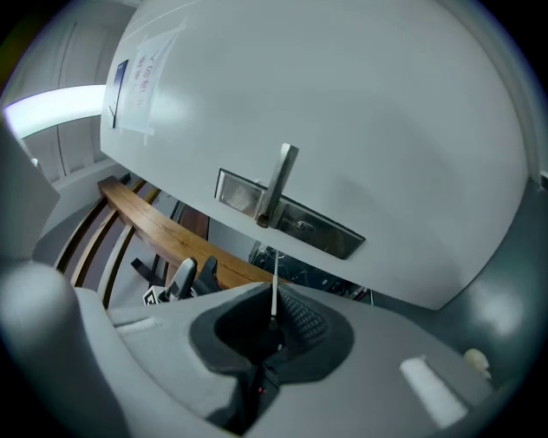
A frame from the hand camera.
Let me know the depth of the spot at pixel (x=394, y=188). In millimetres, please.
Looks like 179 mm.

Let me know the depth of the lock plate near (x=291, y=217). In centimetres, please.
The lock plate near (x=291, y=217) sits about 23.9 cm away.

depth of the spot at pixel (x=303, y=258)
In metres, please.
Approximately 0.287 m.

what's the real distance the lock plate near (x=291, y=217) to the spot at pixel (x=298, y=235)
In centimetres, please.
It's about 4.2 cm.

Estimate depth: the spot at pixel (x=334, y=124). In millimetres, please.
That's 163 mm.

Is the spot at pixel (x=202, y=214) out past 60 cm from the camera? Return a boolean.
True

